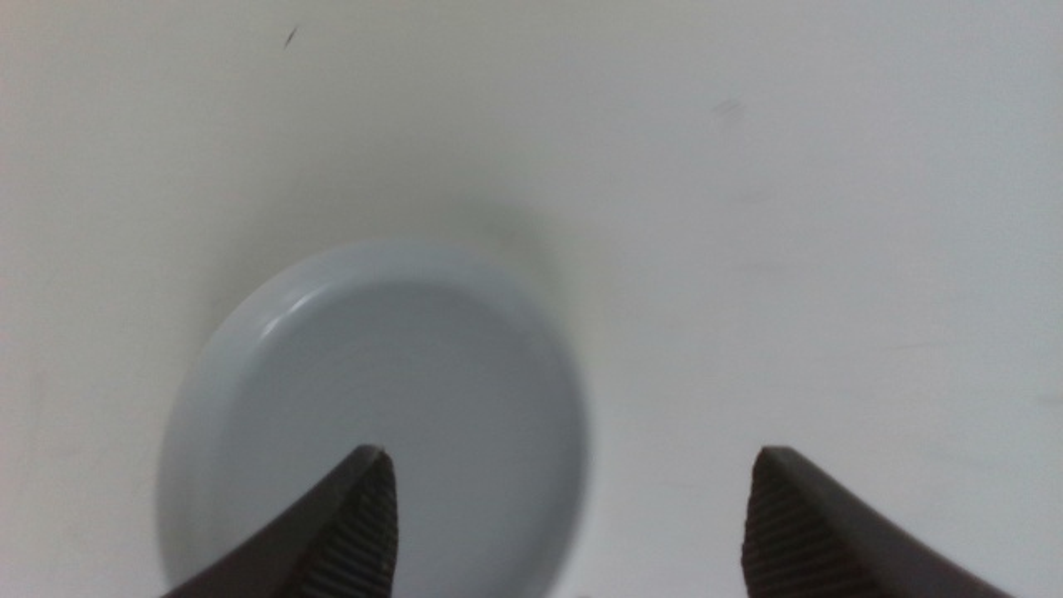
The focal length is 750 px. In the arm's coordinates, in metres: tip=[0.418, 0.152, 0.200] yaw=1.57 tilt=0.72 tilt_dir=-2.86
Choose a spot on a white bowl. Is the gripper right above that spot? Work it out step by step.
White bowl: at (389, 349)
Where the gripper would land: (662, 542)
Offset right in the image ≈ -0.112 m
Offset up in the image ≈ 0.080 m
Image right, in the arm's axes = (cos(yaw), sin(yaw)) = (cos(1.57), sin(1.57)) = (0.001, 1.000)
Image up, in the arm's axes = (-sin(yaw), cos(yaw)) = (-1.000, 0.001)
Move = offset right × image right + offset up × image up = -0.112 × (0.001, 1.000) + 0.080 × (-1.000, 0.001) = (-0.080, -0.112) m
Target = tip + move = (0.418, 0.152) + (-0.080, -0.112) = (0.338, 0.040) m
Length of the move = √((-0.080)² + (-0.112)²) = 0.138 m
Lined up (within 0.02 m)? 0.138 ≥ 0.02, so no
